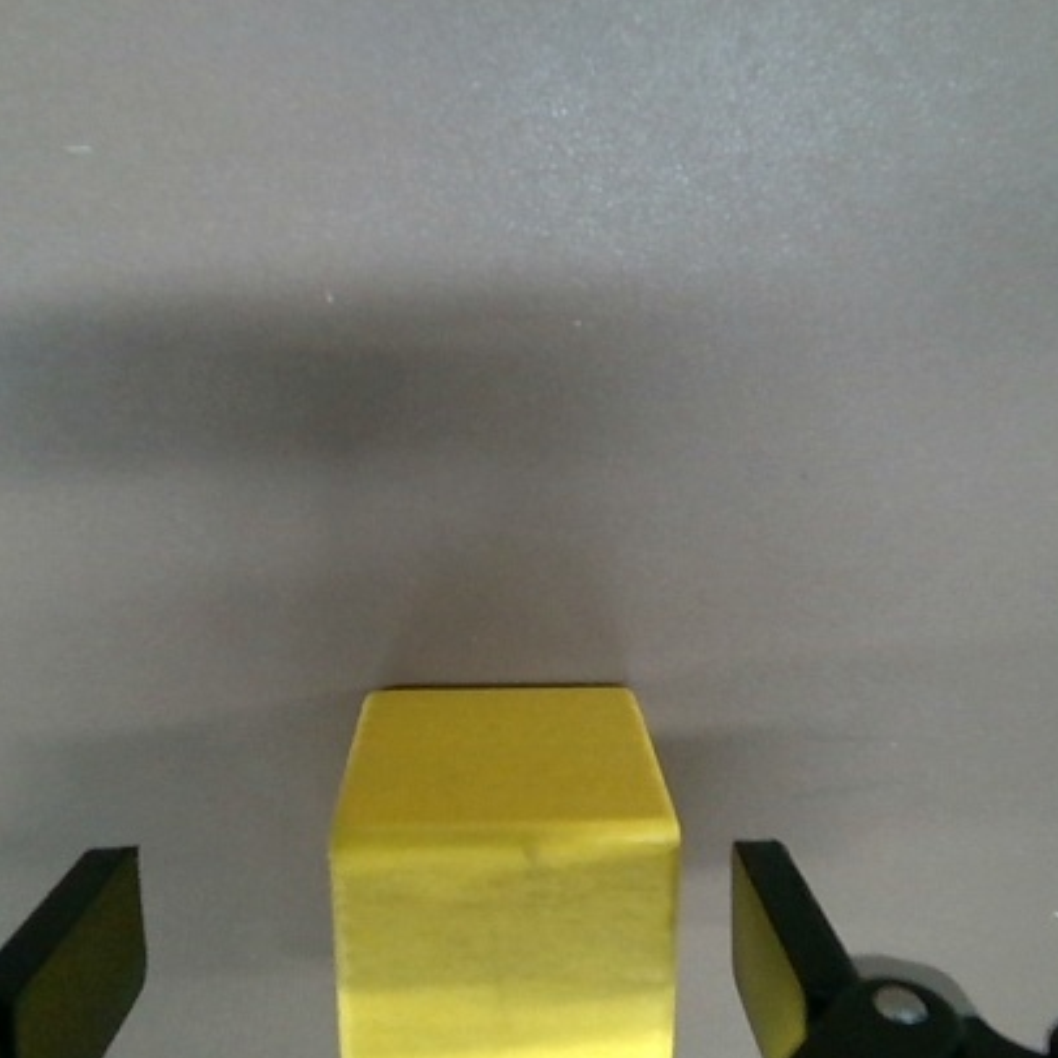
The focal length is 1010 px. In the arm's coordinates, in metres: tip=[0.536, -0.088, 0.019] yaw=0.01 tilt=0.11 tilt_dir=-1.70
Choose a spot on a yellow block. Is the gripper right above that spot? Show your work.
Yellow block: pixel (504, 895)
Going straight down, the gripper lands at: (437, 863)
Offset right in the image ≈ 0.010 m
Offset up in the image ≈ 0.008 m (measured parallel to the ground, though from here the point appears below the landing spot)
Image right, in the arm's axes = (cos(yaw), sin(yaw)) = (cos(0.01), sin(0.01)) = (1.000, 0.010)
Image up, in the arm's axes = (-sin(yaw), cos(yaw)) = (-0.010, 1.000)
Move = offset right × image right + offset up × image up = 0.010 × (1.000, 0.010) + 0.008 × (-0.010, 1.000) = (0.010, 0.008) m
Target = tip + move = (0.536, -0.088) + (0.010, 0.008) = (0.546, -0.080) m
Distance to move = √(0.010² + 0.008²) = 0.013 m
Lined up (within 0.02 m)? 0.013 < 0.02, so yes
